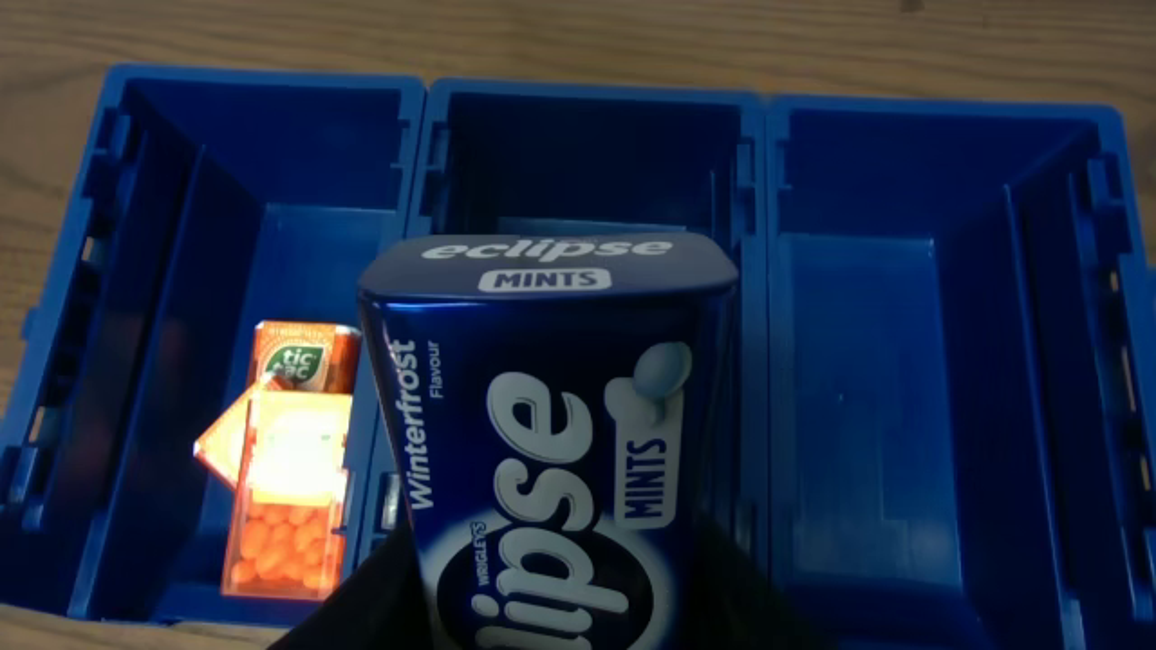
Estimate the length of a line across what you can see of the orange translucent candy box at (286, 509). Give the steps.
Actual size ≈ 6.3 cm
Edge pixels: (281, 596), (293, 392)
Size in the image = √((293 − 281)² + (596 − 392)²) = 204 px
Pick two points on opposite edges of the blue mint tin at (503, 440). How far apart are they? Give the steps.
Actual size ≈ 3.3 cm
Edge pixels: (391, 440), (701, 440)
Size in the image = 701 − 391 = 310 px
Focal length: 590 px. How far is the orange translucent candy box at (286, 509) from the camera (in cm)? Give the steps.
Distance from the camera = focal length × actual size ÷ size in the image = 590 × 6.3 ÷ 204 = 18.2 cm
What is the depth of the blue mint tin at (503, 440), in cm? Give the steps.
Distance from the camera = focal length × actual size ÷ size in the image = 590 × 3.3 ÷ 310 = 6.3 cm
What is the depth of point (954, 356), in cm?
22.5
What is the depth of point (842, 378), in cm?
23.0
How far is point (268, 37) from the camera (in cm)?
28.2
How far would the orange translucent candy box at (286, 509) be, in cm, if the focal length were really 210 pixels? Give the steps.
Distance from the camera = focal length × actual size ÷ size in the image = 210 × 6.3 ÷ 204 = 6.5 cm
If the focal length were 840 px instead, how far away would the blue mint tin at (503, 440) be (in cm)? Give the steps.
Distance from the camera = focal length × actual size ÷ size in the image = 840 × 3.3 ÷ 310 = 8.9 cm
